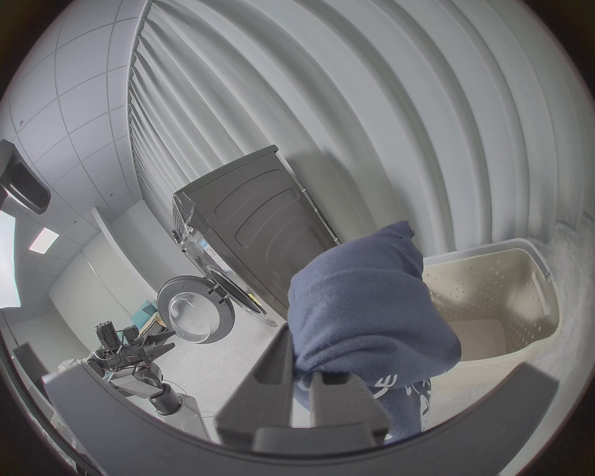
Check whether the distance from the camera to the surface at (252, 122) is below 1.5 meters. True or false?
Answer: True
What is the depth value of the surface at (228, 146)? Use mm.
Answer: 853
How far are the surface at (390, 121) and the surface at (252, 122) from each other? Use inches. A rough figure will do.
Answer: 26
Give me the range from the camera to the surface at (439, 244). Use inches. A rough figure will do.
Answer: 22
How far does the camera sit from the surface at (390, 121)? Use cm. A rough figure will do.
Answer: 41
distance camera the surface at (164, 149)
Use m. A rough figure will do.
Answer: 1.19
